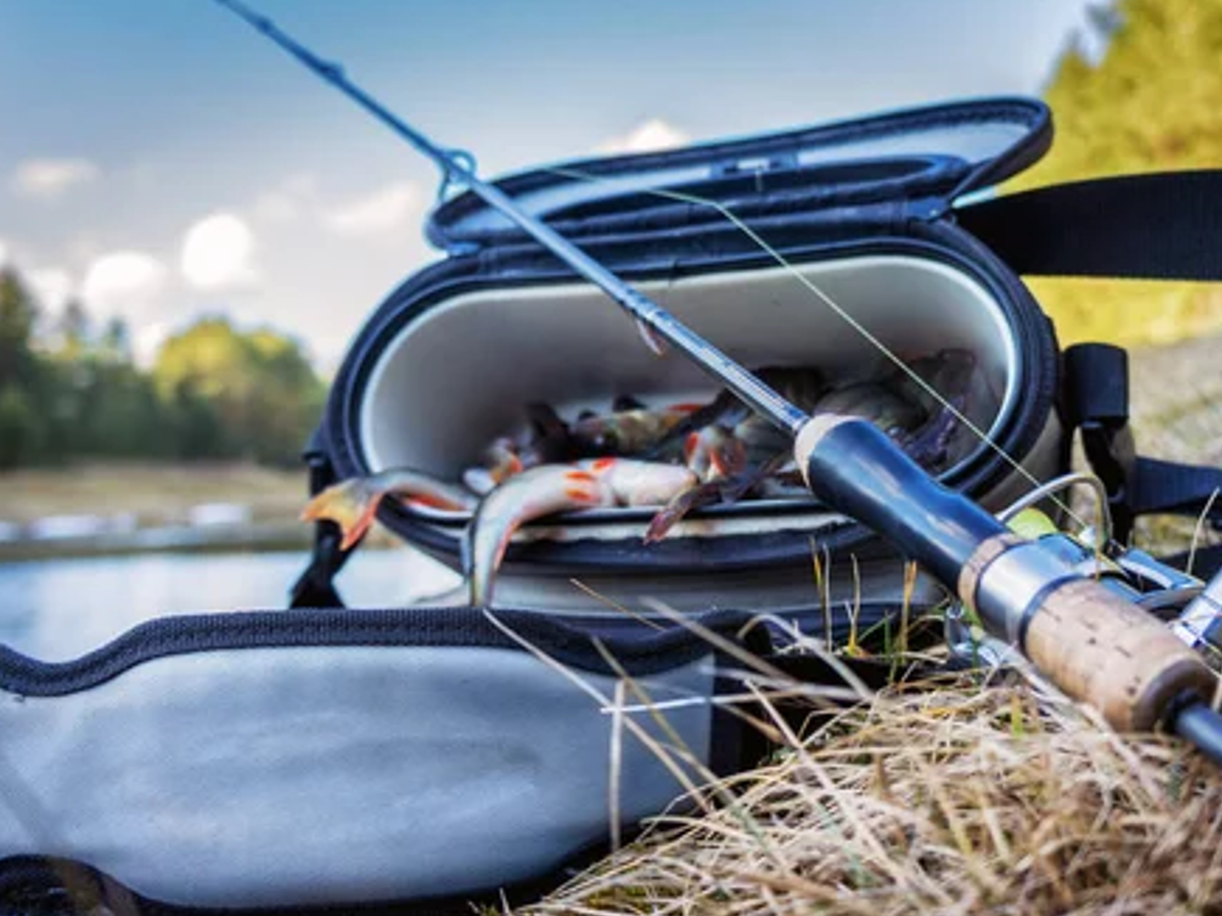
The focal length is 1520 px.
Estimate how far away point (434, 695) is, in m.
0.466
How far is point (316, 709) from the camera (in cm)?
46.0
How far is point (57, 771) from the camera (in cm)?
45.5
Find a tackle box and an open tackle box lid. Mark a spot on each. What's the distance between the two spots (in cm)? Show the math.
Tackle box: at (751, 296), depth ≈ 70.3 cm
Open tackle box lid: at (771, 175), depth ≈ 73.8 cm
Difference across the image ≈ 6.3 cm
Depth difference = 73.8 − 70.3 = 3.5 cm
Distance = √(difference across the image² + depth difference²) = √(6.3² + 3.5²) = 7.2 cm
